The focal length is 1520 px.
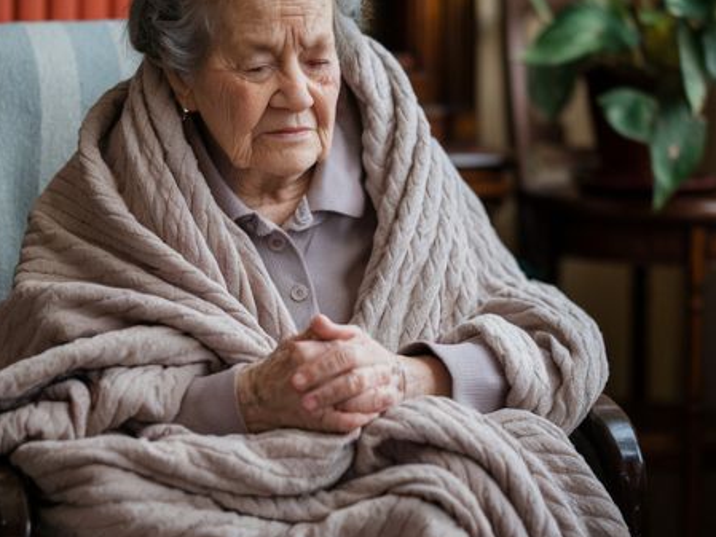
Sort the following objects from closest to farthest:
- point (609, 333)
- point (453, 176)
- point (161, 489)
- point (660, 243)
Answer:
point (161, 489), point (453, 176), point (660, 243), point (609, 333)

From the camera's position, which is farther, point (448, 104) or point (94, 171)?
point (448, 104)

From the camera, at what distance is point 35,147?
6.56 feet

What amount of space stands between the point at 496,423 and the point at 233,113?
48 cm

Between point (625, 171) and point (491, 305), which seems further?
point (625, 171)

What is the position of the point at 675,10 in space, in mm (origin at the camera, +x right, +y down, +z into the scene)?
(500, -407, 2382)

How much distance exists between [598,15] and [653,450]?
74 centimetres

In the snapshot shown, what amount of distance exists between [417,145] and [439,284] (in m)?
0.18

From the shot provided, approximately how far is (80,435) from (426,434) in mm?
364

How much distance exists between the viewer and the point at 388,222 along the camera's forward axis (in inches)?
72.0

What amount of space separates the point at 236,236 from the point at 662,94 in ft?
3.26

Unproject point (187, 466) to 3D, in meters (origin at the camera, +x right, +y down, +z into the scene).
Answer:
(-0.17, 0.20, 1.57)

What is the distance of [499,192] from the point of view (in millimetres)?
2676

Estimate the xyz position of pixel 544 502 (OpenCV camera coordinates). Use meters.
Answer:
(0.20, 0.25, 1.61)

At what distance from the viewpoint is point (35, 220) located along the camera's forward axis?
5.91 ft

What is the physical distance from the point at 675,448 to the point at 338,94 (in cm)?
105

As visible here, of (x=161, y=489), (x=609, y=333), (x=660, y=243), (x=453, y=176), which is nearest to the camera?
(x=161, y=489)

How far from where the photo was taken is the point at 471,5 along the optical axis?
2807 mm

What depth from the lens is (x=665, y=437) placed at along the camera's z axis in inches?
104

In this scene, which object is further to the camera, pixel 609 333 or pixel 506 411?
pixel 609 333

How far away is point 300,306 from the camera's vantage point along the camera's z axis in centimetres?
183

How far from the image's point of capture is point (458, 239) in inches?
73.5

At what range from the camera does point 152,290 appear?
171cm
